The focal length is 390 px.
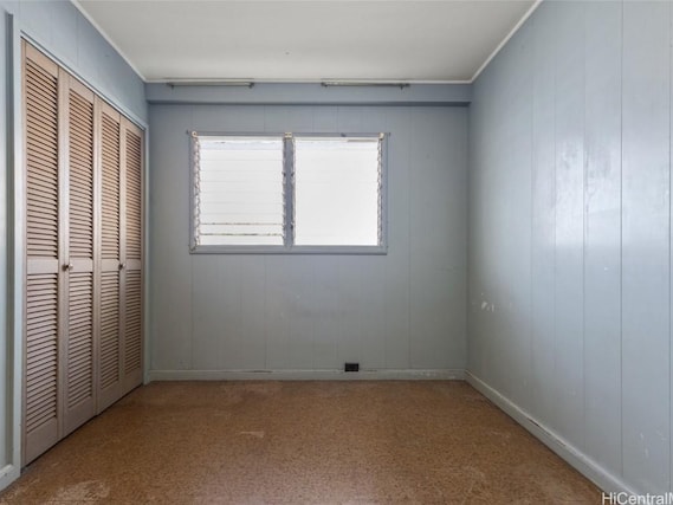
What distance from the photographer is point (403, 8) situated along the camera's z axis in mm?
2455

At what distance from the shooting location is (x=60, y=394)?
7.35ft

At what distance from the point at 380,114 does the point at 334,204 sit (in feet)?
3.02

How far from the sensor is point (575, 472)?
2.08 m

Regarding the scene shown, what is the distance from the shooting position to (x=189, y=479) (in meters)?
1.94

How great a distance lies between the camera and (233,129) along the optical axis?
350 centimetres

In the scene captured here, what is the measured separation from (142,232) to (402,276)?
235cm

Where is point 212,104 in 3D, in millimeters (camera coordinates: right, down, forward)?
(-1131, -1341, 3488)

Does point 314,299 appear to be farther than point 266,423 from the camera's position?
Yes

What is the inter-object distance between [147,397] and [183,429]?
30.0 inches

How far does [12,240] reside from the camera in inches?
72.0

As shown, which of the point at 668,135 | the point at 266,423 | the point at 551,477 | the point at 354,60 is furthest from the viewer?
the point at 354,60

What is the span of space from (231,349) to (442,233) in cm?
220

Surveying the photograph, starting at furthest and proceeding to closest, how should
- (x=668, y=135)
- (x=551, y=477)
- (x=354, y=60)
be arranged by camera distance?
1. (x=354, y=60)
2. (x=551, y=477)
3. (x=668, y=135)

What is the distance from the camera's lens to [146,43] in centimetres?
278

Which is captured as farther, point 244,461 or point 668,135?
point 244,461

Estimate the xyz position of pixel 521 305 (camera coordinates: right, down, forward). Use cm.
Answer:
(124, 36, 268)

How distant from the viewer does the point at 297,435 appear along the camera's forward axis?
7.96 ft

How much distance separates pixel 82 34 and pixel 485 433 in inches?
142

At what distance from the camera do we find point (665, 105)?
5.19 feet

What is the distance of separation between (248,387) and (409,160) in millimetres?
2474

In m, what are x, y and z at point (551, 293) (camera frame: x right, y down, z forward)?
(1.26, 0.24, 2.34)

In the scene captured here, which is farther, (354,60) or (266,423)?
(354,60)
